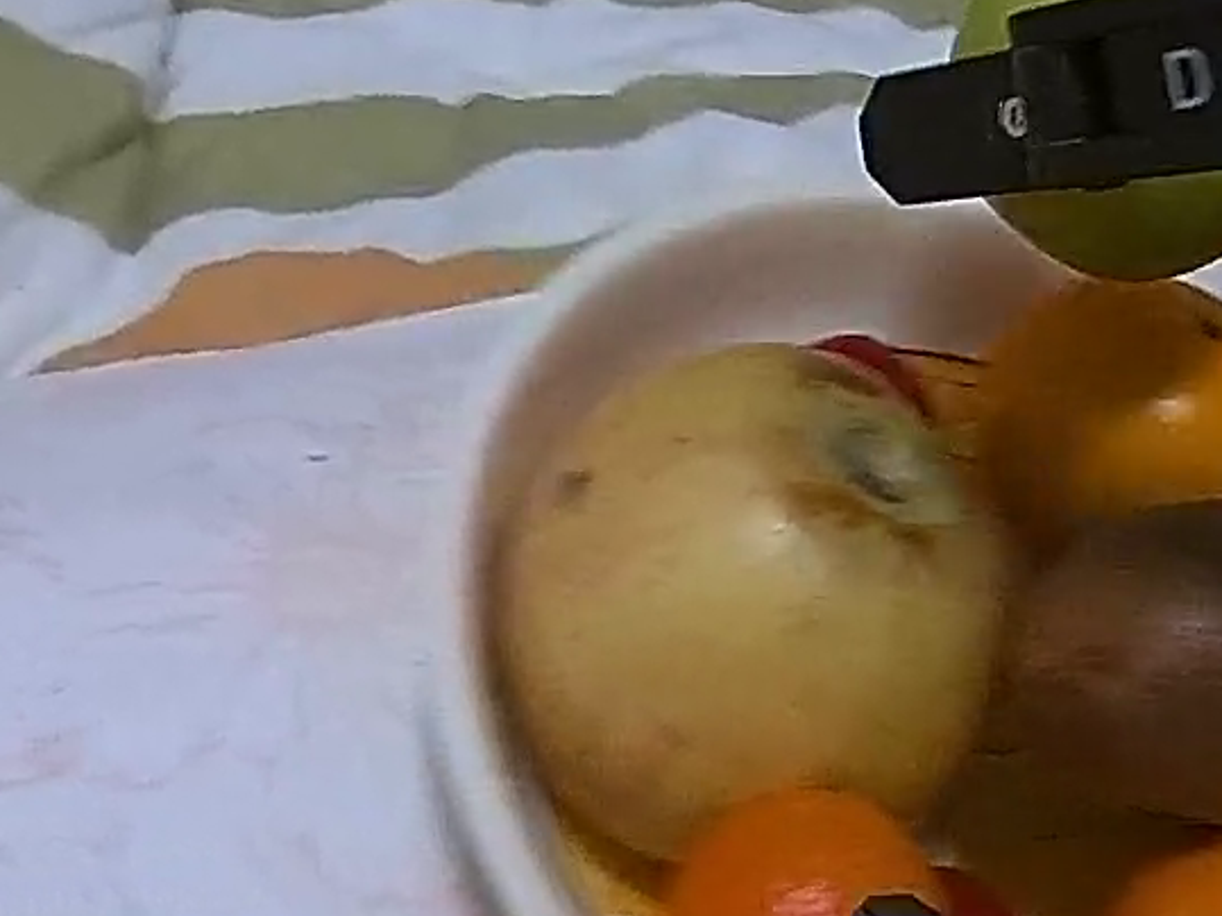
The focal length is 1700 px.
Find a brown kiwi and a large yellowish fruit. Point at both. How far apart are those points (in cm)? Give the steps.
Brown kiwi: pixel (1209, 656), depth: about 19.1 cm
Large yellowish fruit: pixel (756, 599), depth: about 20.1 cm
Difference across the image: about 5.7 cm
Depth difference = 20.1 - 19.1 = 1.0 cm
Straight-line distance = sqrt(difference across the image^2 + depth difference^2) = sqrt(5.7^2 + 1.0^2) = 5.8 cm
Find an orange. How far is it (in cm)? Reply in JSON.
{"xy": [1152, 395], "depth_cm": 25.4}
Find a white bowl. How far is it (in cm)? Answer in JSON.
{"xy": [540, 781], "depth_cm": 22.9}
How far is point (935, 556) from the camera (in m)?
0.20
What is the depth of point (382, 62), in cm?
65.7
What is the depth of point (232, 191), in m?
0.59
